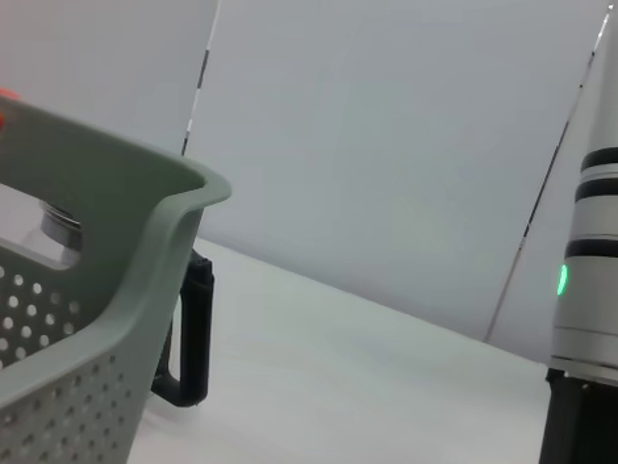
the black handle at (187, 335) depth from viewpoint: 47 cm
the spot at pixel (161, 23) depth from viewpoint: 77 cm
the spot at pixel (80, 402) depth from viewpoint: 24 cm
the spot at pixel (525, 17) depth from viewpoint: 80 cm
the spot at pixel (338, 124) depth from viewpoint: 85 cm
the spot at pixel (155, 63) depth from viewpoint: 79 cm
